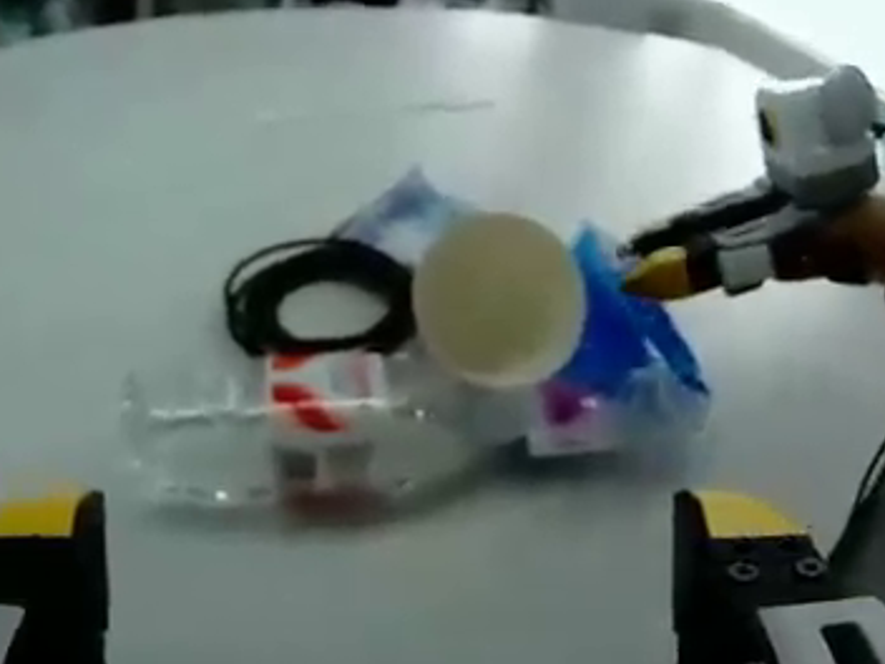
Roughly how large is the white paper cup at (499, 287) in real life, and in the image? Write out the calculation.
True size ≈ 6.9 cm
Endpoints: (499, 215), (499, 388)
Size in the image = 388 − 215 = 173 px
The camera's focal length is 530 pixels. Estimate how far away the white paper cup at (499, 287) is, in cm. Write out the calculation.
Distance from the camera = focal length × true size ÷ size in the image = 530 × 6.9 ÷ 173 = 21.1 cm
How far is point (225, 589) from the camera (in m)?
0.178
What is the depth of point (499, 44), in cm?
93.8
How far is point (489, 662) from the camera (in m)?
0.164
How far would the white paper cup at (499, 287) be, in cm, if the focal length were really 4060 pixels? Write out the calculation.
Distance from the camera = focal length × true size ÷ size in the image = 4060 × 6.9 ÷ 173 = 161.9 cm
